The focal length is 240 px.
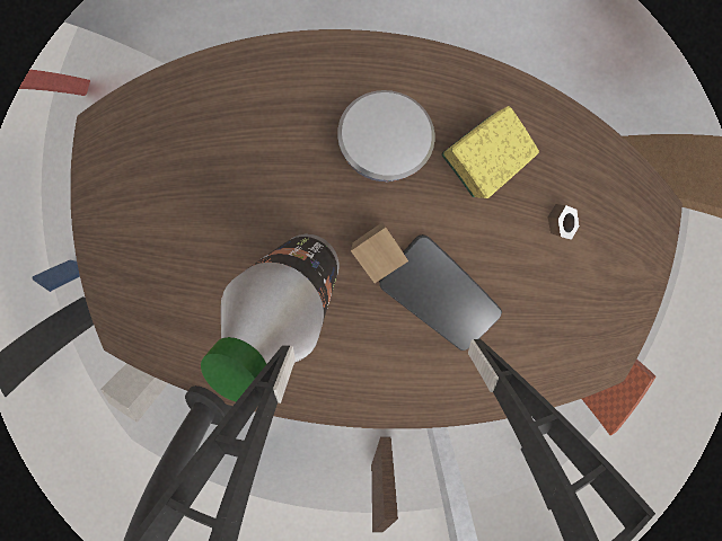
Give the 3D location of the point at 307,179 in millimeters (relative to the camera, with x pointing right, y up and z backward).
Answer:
(-54, 91, -226)

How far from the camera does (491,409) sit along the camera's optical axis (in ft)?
1.09

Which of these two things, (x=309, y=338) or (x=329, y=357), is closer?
(x=309, y=338)

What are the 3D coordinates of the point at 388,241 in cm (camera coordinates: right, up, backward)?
(2.4, 2.5, -20.7)

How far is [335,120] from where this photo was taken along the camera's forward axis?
206 millimetres

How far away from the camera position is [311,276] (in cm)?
15.5

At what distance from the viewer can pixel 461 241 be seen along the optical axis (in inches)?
9.58

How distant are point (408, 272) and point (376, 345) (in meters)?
0.10

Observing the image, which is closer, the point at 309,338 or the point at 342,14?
the point at 309,338

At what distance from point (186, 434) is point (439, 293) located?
42.2 cm

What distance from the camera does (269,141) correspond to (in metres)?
0.21

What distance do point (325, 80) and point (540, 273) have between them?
0.34 m

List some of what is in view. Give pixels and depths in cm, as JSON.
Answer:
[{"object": "nut", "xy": [569, 221], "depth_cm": 22.2}, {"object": "sponge", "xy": [491, 153], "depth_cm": 18.2}, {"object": "phone", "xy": [441, 293], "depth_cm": 25.4}, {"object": "bottle", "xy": [271, 312], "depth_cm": 11.4}, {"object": "can", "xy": [386, 135], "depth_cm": 18.0}, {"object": "block", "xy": [378, 253], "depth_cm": 21.1}]

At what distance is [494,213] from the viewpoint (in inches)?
9.16

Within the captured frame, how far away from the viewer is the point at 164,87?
0.18 meters

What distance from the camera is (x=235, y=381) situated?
8.8cm

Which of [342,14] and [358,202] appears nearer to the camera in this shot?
[358,202]

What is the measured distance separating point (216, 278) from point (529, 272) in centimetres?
39.1
